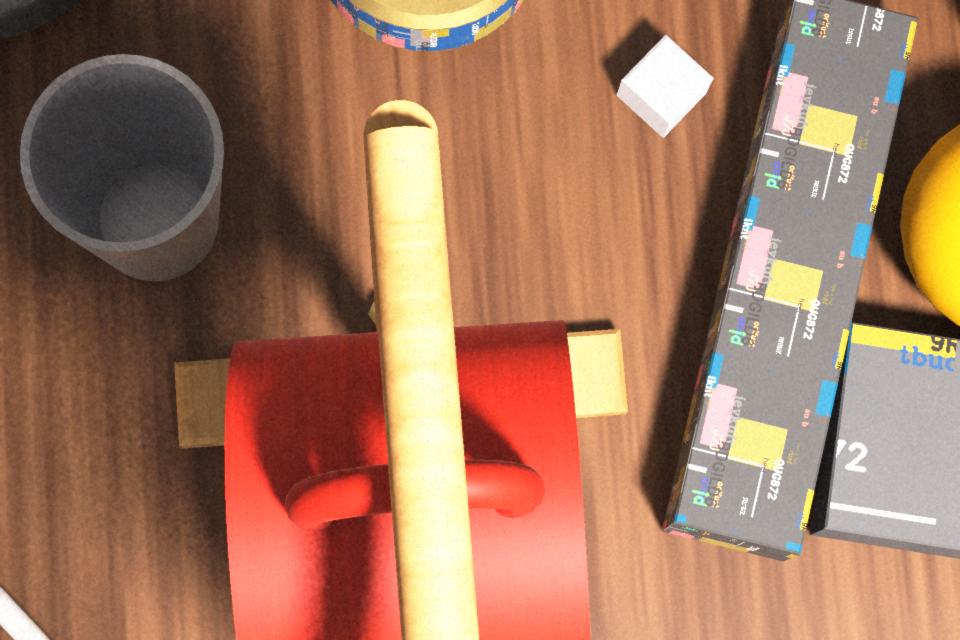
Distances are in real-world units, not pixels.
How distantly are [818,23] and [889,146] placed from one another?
0.167ft

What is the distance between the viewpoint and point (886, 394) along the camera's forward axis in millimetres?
782

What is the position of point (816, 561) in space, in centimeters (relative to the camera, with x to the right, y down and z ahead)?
(12.1, 8.7, 80.1)

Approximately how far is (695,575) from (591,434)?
63 mm

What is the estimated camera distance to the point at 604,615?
31.29 inches

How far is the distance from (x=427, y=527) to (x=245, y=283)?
392 millimetres

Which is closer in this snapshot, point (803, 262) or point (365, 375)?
point (365, 375)

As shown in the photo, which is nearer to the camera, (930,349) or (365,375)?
(365,375)

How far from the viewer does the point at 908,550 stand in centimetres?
80.1

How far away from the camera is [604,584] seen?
797 millimetres

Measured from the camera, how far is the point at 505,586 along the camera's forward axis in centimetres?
48.5

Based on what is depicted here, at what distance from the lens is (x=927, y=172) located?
2.538ft

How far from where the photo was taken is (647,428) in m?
0.807

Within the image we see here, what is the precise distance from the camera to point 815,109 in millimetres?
792

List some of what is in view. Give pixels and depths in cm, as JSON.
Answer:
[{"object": "box", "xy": [790, 278], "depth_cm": 78.1}, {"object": "mug", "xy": [339, 425], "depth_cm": 49.1}]

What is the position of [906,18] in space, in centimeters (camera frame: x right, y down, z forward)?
(15.3, -10.8, 79.9)

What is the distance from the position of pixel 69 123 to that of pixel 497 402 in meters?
0.300
